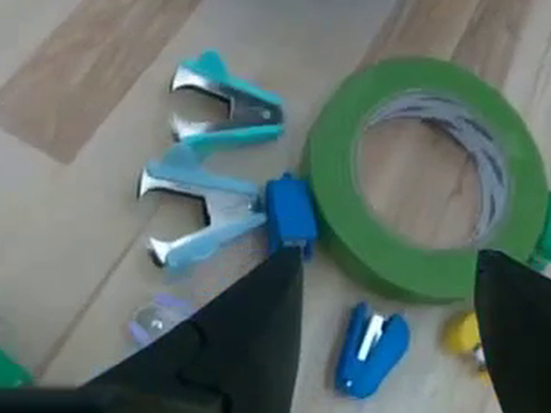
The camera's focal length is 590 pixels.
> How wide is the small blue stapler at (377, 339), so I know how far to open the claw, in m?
0.024 m
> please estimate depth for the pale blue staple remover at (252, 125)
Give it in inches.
10.8 in
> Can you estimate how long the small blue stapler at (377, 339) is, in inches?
1.3 in
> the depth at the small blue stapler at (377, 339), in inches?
9.9 in
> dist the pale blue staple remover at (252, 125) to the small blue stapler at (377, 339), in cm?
11.2 cm
